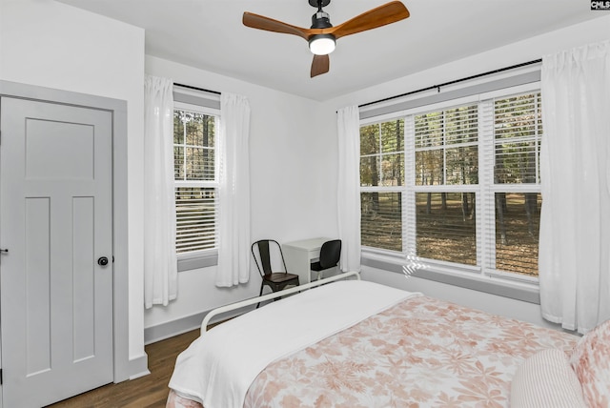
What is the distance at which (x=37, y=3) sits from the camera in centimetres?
199

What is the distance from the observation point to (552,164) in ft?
7.89

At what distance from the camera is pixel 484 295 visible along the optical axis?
286 centimetres

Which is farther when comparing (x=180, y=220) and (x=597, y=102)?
(x=180, y=220)

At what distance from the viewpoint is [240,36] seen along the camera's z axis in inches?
99.2

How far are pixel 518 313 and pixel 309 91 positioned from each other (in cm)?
324

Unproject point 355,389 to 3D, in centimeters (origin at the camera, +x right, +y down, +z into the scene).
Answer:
(21, 75, 124)

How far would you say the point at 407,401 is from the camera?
1.16m

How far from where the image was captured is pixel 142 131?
241 cm

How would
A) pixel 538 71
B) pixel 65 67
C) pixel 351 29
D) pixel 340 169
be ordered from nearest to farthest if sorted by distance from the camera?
pixel 351 29, pixel 65 67, pixel 538 71, pixel 340 169

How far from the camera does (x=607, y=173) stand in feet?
7.02

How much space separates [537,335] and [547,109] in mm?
1758

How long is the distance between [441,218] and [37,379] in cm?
355

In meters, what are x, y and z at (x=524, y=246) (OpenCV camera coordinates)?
(1.92, 0.37, 2.69)

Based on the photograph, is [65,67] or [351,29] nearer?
[351,29]

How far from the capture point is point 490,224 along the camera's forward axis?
2865 mm

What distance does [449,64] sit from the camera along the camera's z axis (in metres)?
3.06

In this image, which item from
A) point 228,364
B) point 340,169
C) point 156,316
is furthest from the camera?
point 340,169

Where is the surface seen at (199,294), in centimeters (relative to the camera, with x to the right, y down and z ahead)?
(-111, 95, 324)

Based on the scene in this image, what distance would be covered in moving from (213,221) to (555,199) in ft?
10.2

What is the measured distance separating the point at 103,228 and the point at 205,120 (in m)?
1.54

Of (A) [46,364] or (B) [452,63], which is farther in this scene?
(B) [452,63]

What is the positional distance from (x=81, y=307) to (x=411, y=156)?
10.8 feet
